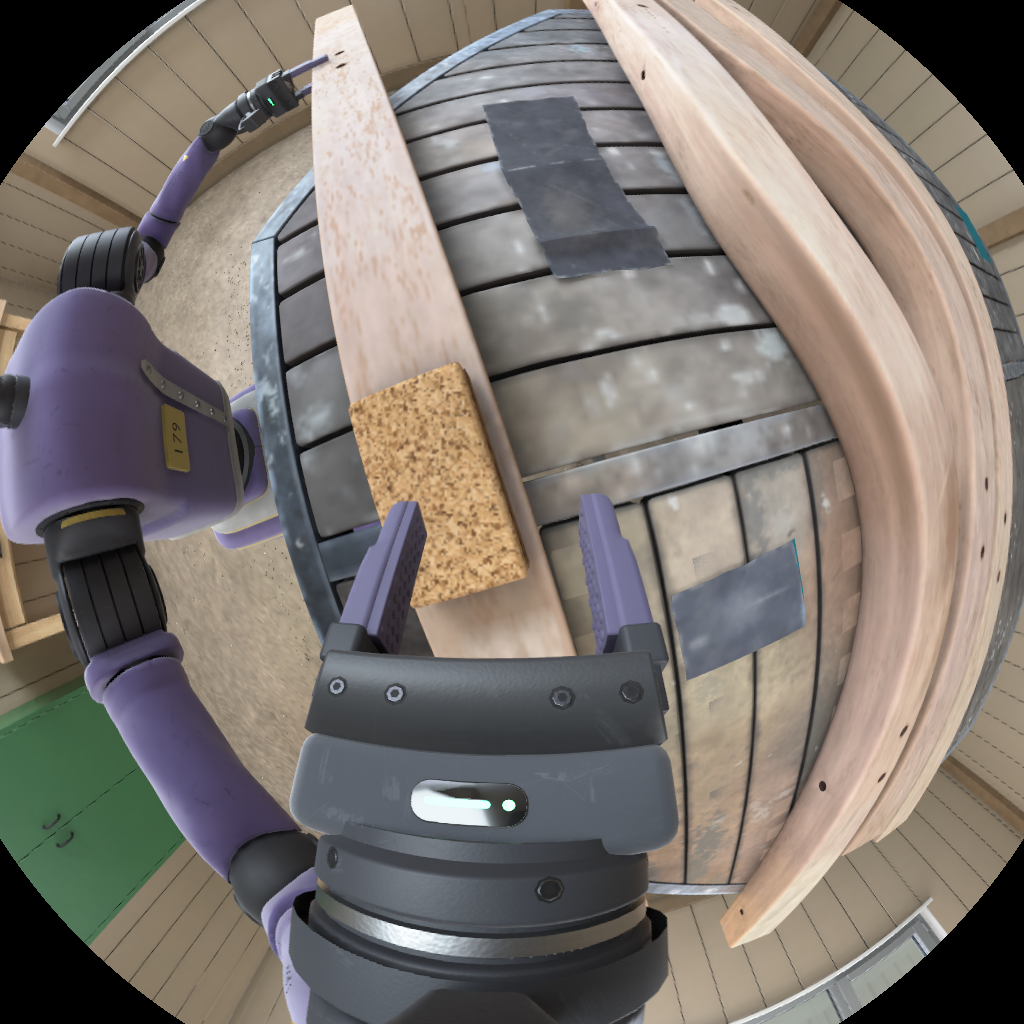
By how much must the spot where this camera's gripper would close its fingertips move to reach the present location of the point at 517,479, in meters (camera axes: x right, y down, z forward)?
(0.007, -0.019, 0.066)

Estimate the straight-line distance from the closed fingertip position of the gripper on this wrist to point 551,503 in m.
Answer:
0.10

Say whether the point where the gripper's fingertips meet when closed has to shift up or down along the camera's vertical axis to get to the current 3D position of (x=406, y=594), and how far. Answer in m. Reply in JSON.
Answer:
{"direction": "down", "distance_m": 0.025}

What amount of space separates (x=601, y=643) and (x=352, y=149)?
38.5 centimetres

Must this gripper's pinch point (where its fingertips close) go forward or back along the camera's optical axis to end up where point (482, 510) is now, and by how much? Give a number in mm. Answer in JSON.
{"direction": "forward", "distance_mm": 39}

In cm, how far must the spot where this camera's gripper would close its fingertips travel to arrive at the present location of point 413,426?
7.0

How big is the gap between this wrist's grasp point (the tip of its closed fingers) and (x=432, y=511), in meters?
0.05

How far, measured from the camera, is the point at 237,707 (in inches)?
44.07

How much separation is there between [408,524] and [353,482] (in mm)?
136

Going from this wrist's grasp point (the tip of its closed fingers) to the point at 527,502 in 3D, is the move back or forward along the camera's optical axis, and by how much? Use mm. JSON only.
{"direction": "forward", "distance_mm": 67}

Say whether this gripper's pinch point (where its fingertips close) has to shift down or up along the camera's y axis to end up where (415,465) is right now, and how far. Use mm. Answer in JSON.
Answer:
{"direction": "up", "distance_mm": 23}

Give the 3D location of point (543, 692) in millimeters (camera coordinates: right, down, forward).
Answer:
(6, 33, 61)

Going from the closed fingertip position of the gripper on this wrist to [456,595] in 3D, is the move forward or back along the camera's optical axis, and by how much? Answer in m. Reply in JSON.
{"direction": "forward", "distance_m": 0.043}

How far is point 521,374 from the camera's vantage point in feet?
0.72

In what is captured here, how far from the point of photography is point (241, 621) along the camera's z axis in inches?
42.27

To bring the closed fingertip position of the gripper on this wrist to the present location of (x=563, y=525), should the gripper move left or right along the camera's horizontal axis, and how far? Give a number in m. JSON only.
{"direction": "right", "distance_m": 0.036}

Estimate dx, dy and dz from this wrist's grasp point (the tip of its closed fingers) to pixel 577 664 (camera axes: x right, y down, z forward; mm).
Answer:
(17, 28, -65)

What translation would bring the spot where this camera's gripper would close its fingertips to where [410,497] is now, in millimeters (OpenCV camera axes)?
(-44, -8, 40)

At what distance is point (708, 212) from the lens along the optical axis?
0.607 feet

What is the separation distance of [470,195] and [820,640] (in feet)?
1.52
